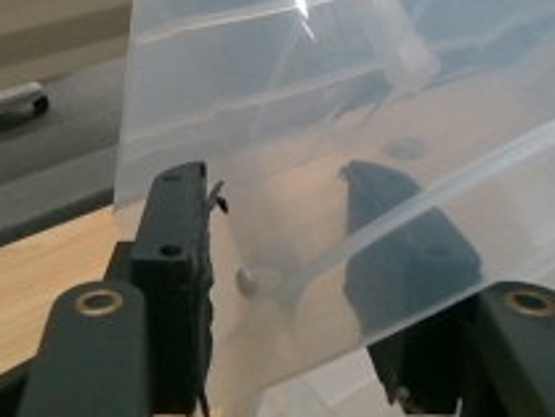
In the actual world, pixel (14, 333) is how far from pixel (192, 383)?
0.351 meters

Is pixel (192, 383) nearer than 0.2 meters to the camera or not?
yes

Tell me which of pixel (83, 102) and pixel (163, 314) sits nearer to the lens.
pixel (163, 314)

Note to self: check how much farther pixel (51, 136) is from the camera than pixel (181, 407).
1.661 meters

From where the camera stands, is pixel (14, 333) or pixel (35, 30) closer?
pixel (14, 333)

Let me check the distance from pixel (51, 136) to pixel (181, 407).
1.819 meters

